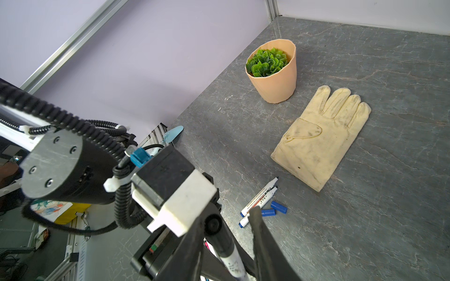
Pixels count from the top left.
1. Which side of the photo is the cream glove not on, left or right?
left
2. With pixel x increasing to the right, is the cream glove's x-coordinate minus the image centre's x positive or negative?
positive
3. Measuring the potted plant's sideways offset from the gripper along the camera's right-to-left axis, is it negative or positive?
negative
